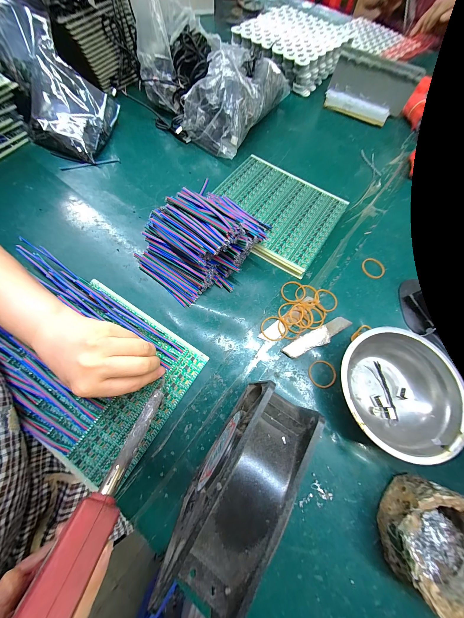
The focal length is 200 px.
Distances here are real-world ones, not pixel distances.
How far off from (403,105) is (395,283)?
0.44m

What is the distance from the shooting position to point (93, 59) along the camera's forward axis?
14.91 inches

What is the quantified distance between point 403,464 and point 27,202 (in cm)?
62.3

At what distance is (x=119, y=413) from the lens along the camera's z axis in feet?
0.72

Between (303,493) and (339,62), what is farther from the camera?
(339,62)

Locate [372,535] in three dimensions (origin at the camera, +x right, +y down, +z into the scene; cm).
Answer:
(13.6, 21.9, 19.4)

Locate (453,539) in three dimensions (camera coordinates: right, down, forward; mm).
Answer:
(211, 220, 191)

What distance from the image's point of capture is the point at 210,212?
0.25 metres

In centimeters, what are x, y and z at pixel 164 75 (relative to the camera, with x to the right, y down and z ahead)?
(-12.5, -43.4, 37.1)

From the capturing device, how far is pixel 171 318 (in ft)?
0.87

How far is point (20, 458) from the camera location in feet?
0.61

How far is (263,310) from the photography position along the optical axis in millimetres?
272

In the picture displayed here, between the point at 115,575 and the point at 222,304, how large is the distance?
1085mm

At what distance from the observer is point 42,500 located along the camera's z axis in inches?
9.54

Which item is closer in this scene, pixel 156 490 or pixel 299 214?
pixel 156 490

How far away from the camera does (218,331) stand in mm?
260

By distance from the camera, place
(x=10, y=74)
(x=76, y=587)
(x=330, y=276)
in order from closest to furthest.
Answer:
(x=76, y=587)
(x=330, y=276)
(x=10, y=74)

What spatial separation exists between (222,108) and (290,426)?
18.09 inches

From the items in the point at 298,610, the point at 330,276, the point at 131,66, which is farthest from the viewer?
the point at 131,66

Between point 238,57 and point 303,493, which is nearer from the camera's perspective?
point 303,493

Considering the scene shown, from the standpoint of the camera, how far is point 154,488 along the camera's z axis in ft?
0.65

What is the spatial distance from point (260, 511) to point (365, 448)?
17.8cm

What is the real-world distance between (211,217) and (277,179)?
184 millimetres
